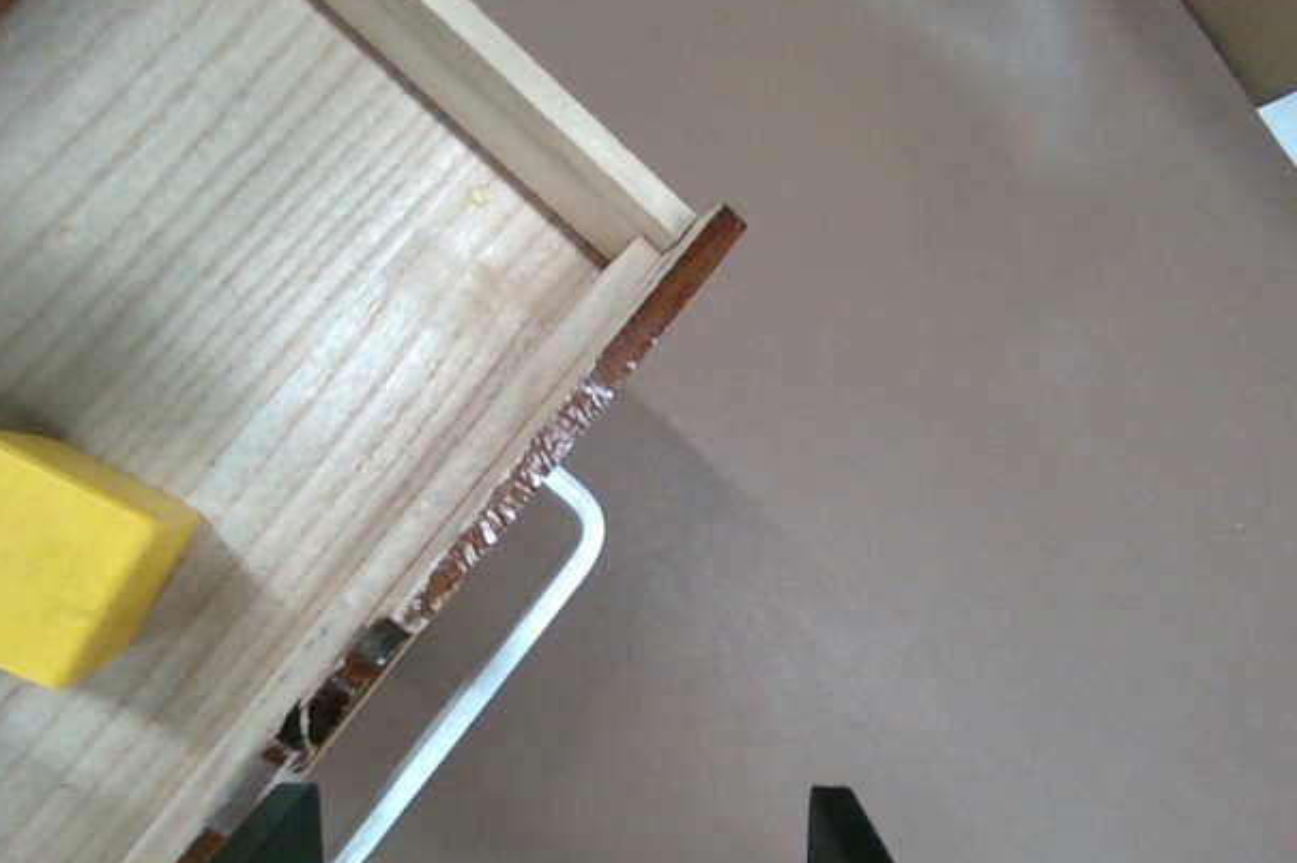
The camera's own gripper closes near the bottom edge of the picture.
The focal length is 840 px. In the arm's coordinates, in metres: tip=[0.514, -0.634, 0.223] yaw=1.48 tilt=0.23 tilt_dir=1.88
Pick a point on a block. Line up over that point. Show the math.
Block: at (41, 554)
Going straight down, the gripper lands at: (490, 650)
Error right in the image ≈ -0.119 m
Error up in the image ≈ 0.055 m
Image right, in the arm's axes = (cos(yaw), sin(yaw)) = (cos(1.48), sin(1.48)) = (0.091, 0.996)
Image up, in the arm's axes = (-sin(yaw), cos(yaw)) = (-0.996, 0.091)
Move = error right × image right + error up × image up = -0.119 × (0.091, 0.996) + 0.055 × (-0.996, 0.091) = (-0.066, -0.114) m
Target = tip + move = (0.514, -0.634) + (-0.066, -0.114) = (0.448, -0.748) m
Length of the move = √((-0.066)² + (-0.114)²) = 0.132 m
Already lined up (within 0.02 m)? 0.132 ≥ 0.02, so no
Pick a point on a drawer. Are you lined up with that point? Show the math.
Drawer: at (245, 271)
Going straight down, the gripper lands at: (490, 650)
Error right in the image ≈ -0.079 m
Error up in the image ≈ 0.139 m
Image right, in the arm's axes = (cos(yaw), sin(yaw)) = (cos(1.48), sin(1.48)) = (0.091, 0.996)
Image up, in the arm's axes = (-sin(yaw), cos(yaw)) = (-0.996, 0.091)
Move = error right × image right + error up × image up = -0.079 × (0.091, 0.996) + 0.139 × (-0.996, 0.091) = (-0.146, -0.066) m
Target = tip + move = (0.514, -0.634) + (-0.146, -0.066) = (0.368, -0.700) m
Length of the move = √((-0.146)² + (-0.066)²) = 0.160 m
Lined up (within 0.02 m)? 0.160 ≥ 0.02, so no
